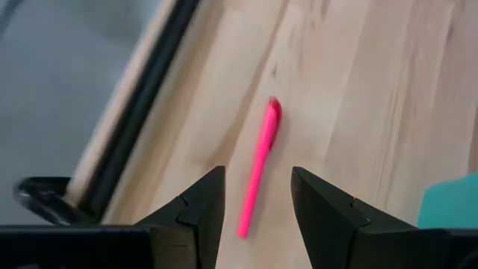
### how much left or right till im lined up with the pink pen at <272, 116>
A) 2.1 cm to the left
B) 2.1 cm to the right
B

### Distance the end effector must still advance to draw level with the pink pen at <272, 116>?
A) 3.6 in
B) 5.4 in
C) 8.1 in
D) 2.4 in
B

